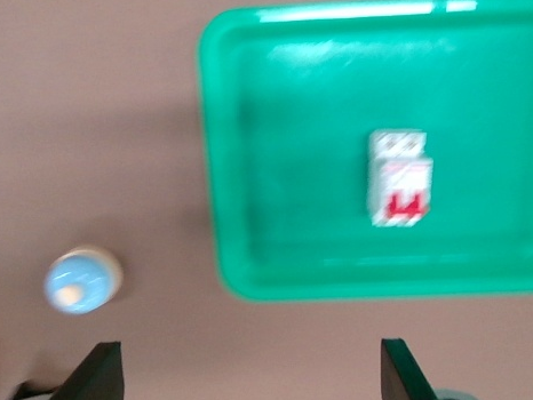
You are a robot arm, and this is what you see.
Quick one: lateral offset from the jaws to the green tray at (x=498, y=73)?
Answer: 204mm right
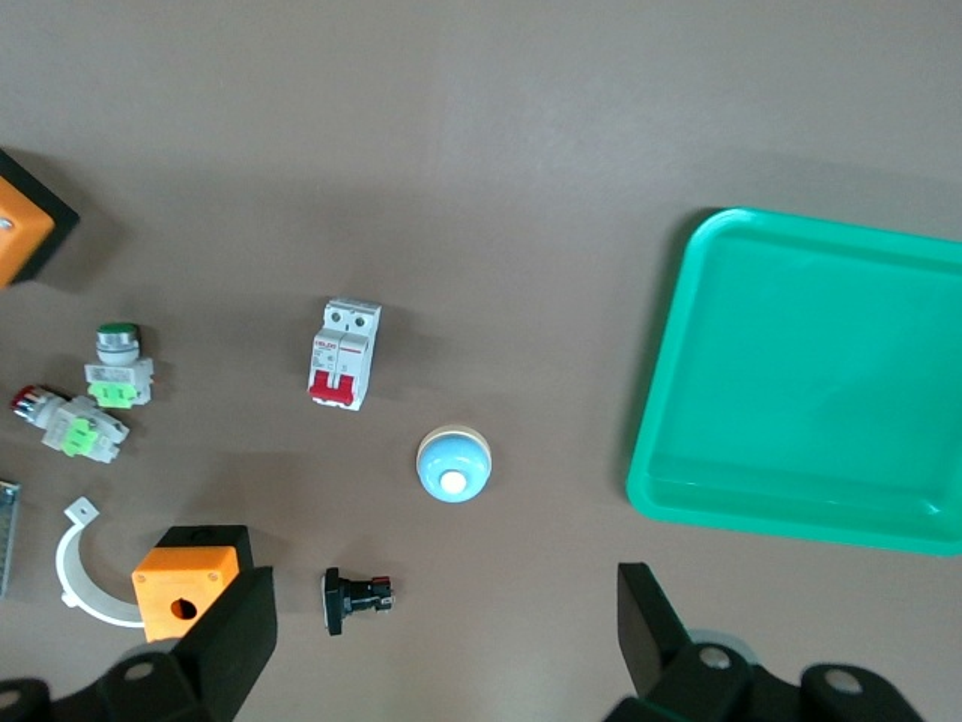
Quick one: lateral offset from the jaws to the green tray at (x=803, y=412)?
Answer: 290mm right
